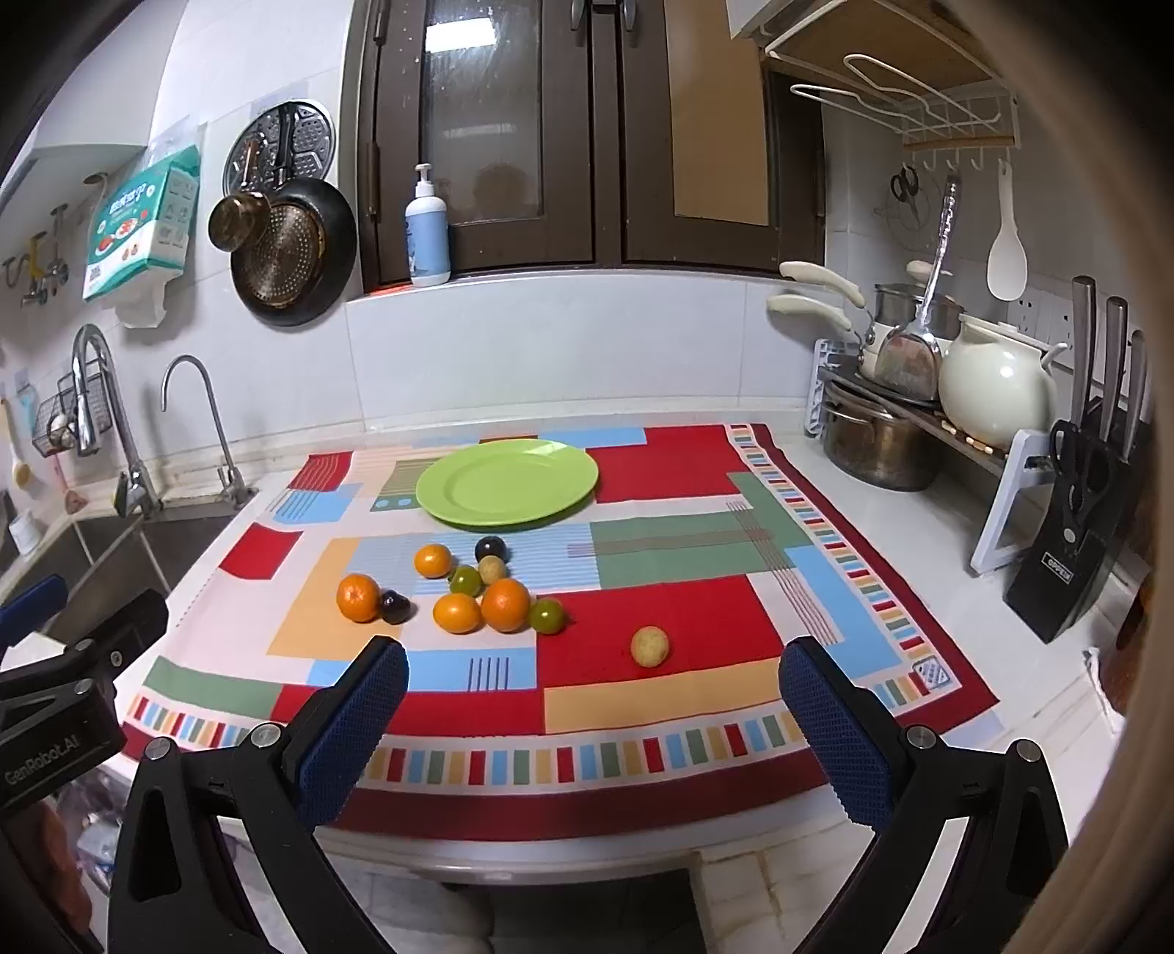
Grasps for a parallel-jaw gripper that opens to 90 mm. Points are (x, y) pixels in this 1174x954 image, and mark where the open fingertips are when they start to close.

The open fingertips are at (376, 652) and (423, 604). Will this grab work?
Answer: No

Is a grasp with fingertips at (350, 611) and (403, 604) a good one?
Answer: No

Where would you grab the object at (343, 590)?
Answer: [[337, 609], [418, 606]]

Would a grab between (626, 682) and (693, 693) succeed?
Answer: No

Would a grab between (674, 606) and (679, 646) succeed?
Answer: No

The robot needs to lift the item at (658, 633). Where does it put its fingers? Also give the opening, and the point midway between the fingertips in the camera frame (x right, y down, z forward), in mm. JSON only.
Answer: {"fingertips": [[616, 652], [681, 657]], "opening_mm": 46, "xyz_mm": [39, 107, 309]}

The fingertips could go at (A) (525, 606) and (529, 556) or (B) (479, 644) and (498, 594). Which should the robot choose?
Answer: B

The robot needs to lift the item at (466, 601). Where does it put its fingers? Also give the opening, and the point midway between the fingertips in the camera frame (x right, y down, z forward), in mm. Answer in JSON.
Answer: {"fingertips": [[461, 648], [477, 597]], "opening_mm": 59, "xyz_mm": [-97, 91, 336]}

